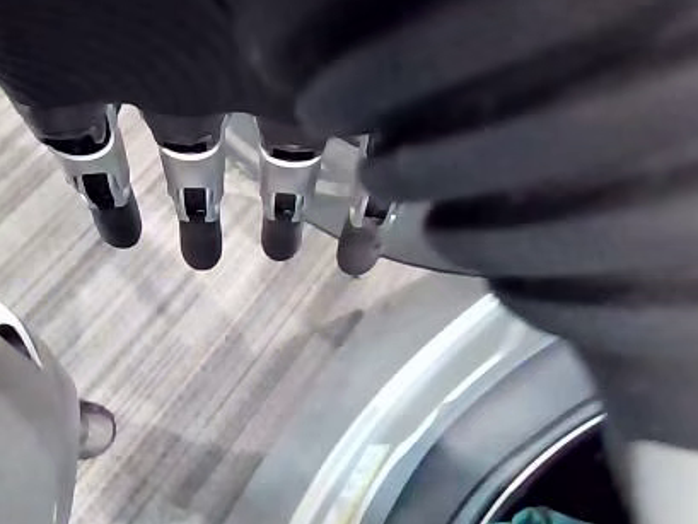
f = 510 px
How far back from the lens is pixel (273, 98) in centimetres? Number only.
8.0
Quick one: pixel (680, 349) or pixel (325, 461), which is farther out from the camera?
pixel (325, 461)
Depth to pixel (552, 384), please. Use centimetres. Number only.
31.9
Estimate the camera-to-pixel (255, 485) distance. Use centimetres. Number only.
50.0
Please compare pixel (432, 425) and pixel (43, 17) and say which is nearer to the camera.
pixel (43, 17)
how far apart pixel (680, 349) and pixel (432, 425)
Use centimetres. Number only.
26.0
